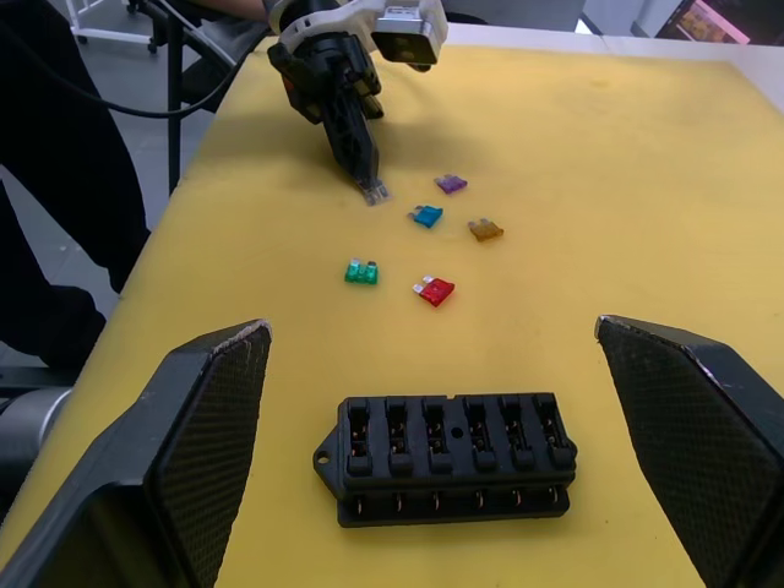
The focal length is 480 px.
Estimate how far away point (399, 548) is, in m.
0.180
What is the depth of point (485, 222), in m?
0.307
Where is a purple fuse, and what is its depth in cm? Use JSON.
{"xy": [450, 183], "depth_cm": 33.4}
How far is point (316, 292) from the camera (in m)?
0.262
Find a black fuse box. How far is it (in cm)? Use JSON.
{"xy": [404, 459], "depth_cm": 17.3}
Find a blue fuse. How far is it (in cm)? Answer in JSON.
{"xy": [425, 214], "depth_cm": 30.7}
